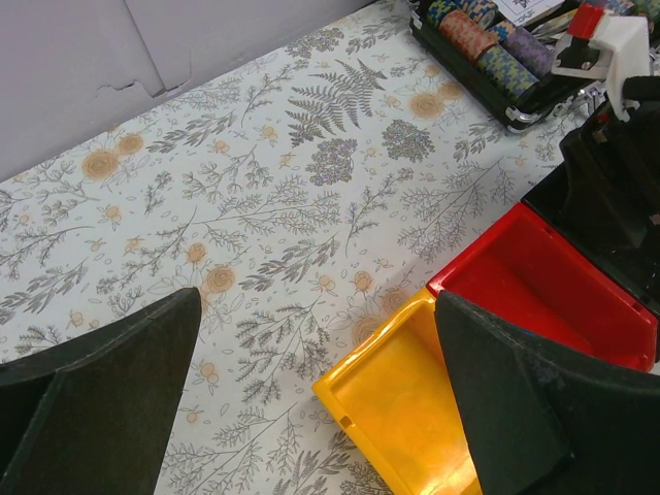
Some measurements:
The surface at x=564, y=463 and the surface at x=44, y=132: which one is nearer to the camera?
the surface at x=564, y=463
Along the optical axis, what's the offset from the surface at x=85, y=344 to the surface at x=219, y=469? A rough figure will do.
0.25 m
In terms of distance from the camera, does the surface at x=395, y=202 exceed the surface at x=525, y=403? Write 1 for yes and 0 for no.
1
